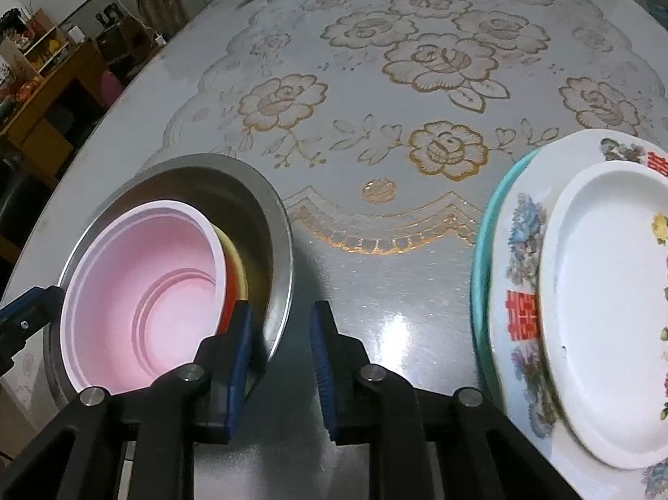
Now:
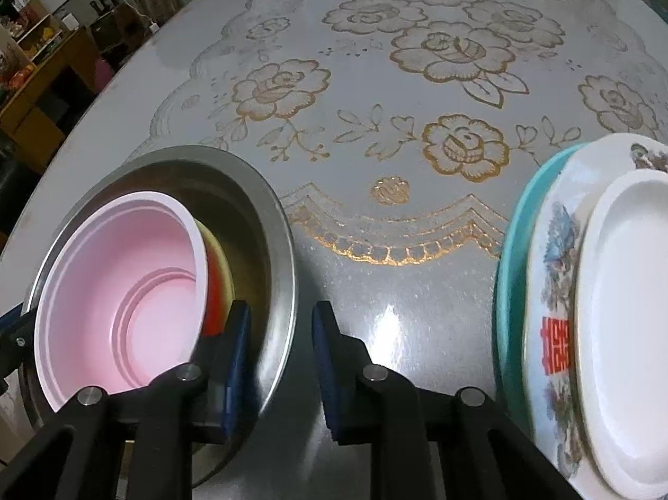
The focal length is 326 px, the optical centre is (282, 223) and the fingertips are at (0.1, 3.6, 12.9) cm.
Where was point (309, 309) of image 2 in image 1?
[307, 305]
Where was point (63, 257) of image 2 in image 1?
[86, 260]
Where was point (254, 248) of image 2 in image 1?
[259, 245]
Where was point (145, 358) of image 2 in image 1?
[162, 350]
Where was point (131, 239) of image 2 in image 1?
[149, 244]
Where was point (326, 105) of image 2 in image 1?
[323, 116]
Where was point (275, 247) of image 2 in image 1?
[277, 244]
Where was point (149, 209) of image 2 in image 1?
[166, 216]
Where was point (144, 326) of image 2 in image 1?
[161, 321]
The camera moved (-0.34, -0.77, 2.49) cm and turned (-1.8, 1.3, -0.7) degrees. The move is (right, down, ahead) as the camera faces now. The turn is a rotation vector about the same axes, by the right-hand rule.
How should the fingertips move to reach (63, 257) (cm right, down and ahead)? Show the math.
Match in image 1: (86, 260)
Lens distortion: too large to triangulate
Depth by eye ≈ 15.0 cm
Right of the camera ≈ -12.1 cm
Down from the camera ≈ 1.9 cm
From the fingertips = (right, down, depth) - fingertips = (-12.1, 1.9, 15.0) - (0.1, 3.6, 12.9) = (-12.2, -1.7, 2.1) cm
Between the fingers? no
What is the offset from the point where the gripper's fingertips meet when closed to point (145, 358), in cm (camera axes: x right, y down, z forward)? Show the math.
Match in image 1: (162, 350)
Lens distortion: too large to triangulate
Depth by eye ≈ 15.6 cm
Right of the camera ≈ -7.4 cm
Down from the camera ≈ 7.4 cm
From the fingertips = (right, down, depth) - fingertips = (-7.4, 7.4, 15.6) - (0.1, 3.6, 12.9) = (-7.5, 3.8, 2.7) cm
Between the fingers? no
